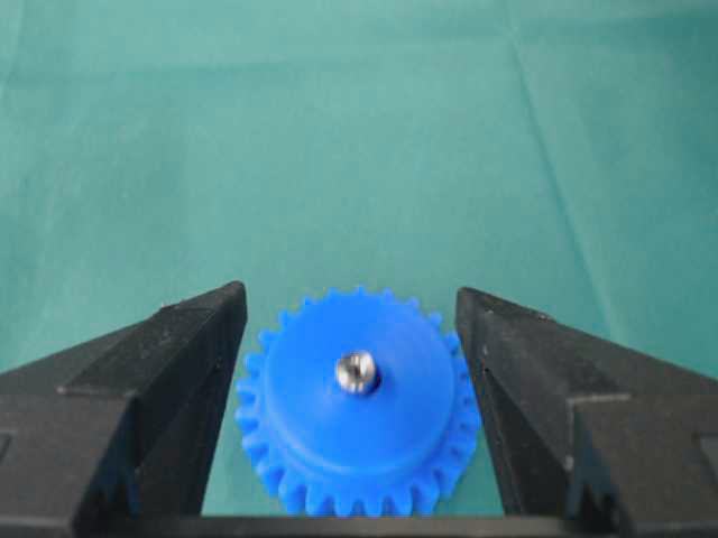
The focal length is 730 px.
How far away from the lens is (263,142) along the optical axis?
321 mm

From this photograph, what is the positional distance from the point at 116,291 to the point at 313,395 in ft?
0.358

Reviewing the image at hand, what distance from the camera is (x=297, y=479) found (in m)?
0.218

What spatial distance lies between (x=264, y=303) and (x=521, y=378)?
17.7 cm

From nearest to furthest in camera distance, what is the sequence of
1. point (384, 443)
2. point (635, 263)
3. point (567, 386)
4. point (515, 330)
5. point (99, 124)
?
point (567, 386) < point (515, 330) < point (384, 443) < point (635, 263) < point (99, 124)

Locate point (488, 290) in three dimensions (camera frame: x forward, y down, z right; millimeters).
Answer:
(284, 4, 52)

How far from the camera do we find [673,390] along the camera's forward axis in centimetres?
9.7

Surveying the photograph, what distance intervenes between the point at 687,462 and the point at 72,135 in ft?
0.997

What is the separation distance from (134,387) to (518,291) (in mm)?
208

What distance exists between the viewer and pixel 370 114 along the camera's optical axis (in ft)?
1.079

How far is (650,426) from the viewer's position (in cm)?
8.8

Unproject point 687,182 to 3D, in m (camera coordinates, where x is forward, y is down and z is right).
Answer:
(0.310, -0.041, 0.141)

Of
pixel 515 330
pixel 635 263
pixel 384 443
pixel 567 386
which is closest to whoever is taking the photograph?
pixel 567 386

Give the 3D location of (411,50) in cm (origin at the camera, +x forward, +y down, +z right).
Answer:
(34.8, -10.9, 2.7)

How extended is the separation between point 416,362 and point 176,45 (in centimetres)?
21.5

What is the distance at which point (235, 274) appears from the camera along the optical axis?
288 mm

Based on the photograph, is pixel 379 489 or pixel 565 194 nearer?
pixel 379 489

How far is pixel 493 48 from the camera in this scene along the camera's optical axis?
0.349 m

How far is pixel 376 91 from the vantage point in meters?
0.336

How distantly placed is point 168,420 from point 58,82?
0.914 ft

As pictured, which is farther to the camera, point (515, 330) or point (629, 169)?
point (629, 169)

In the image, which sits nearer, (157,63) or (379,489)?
(379,489)

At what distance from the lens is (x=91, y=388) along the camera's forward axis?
3.82 inches
